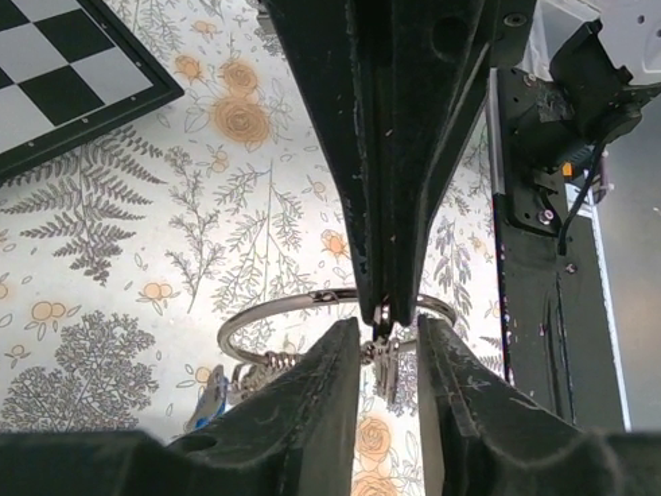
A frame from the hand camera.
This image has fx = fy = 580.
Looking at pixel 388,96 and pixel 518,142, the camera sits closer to pixel 388,96.
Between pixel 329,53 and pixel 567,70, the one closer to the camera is pixel 329,53.
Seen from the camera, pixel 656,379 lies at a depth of 20.1 in.
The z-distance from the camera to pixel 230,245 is 16.0 in.
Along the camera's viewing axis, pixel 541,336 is 18.8 in out.
